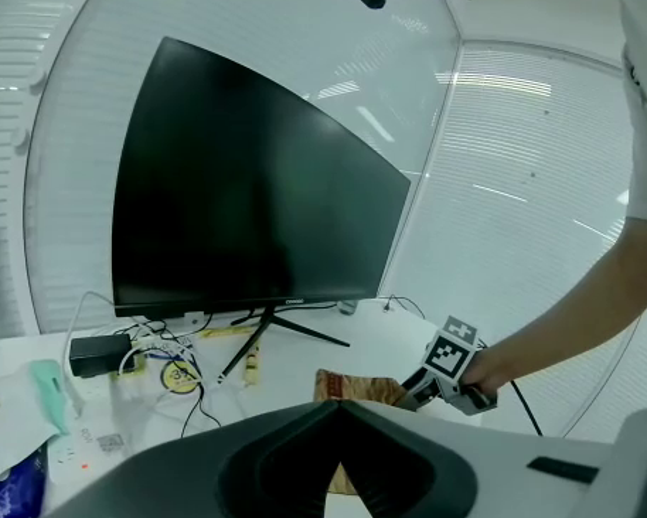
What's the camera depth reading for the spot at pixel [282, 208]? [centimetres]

35.6cm, roughly.

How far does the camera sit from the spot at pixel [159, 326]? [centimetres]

Looks like 35.1cm.

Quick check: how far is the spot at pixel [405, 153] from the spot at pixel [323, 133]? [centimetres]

It comes to 66.3cm.

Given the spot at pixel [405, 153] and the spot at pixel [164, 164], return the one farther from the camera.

It would be the spot at pixel [405, 153].

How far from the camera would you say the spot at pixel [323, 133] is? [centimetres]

Close to 36.1cm.

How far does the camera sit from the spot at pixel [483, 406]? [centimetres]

It's roughly 23.6cm from the lens.

